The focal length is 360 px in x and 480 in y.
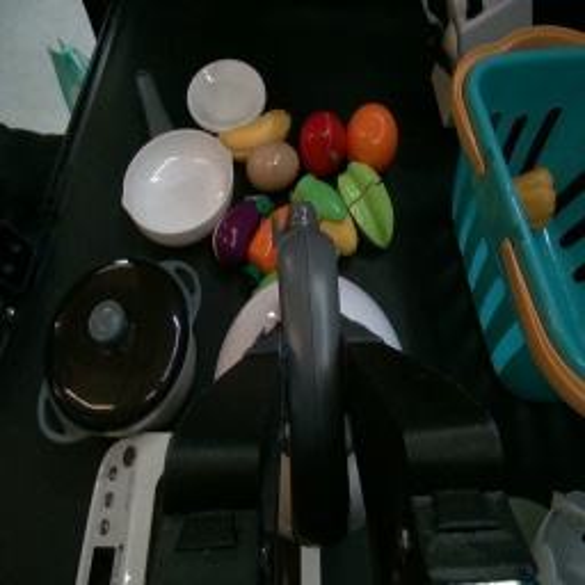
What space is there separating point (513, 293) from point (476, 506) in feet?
0.752

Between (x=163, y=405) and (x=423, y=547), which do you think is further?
(x=163, y=405)

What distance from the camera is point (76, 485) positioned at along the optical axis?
0.951 feet

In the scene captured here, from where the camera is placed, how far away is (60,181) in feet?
1.326

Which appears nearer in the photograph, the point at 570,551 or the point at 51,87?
the point at 570,551

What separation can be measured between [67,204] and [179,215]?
134 millimetres

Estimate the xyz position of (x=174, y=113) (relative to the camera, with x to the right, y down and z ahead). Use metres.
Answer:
(-0.150, -0.167, 0.447)

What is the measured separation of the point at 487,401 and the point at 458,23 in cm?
28.4

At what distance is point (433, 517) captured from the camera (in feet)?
0.225

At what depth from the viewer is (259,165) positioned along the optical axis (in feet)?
1.259

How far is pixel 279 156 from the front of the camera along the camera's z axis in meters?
0.386

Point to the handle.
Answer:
(305, 346)

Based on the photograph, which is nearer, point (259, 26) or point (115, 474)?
point (115, 474)

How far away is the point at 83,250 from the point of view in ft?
1.223

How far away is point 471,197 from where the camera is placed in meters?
0.329

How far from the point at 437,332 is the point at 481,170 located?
12.3 cm

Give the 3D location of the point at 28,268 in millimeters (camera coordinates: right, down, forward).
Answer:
(-266, -17, 355)

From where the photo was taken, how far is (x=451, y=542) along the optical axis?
2.57 inches
